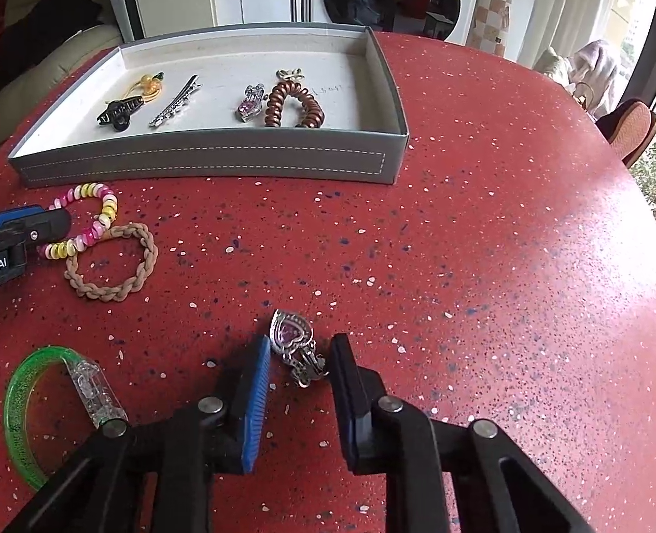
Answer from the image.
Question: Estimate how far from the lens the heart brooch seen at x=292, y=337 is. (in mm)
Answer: 129 millimeters

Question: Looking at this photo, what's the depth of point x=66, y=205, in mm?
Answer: 162 millimeters

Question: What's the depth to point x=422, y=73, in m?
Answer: 0.275 meters

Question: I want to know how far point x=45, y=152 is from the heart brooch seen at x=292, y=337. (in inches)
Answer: 8.1 inches

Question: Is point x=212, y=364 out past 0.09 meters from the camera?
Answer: yes

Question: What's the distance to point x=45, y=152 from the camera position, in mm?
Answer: 141 millimeters

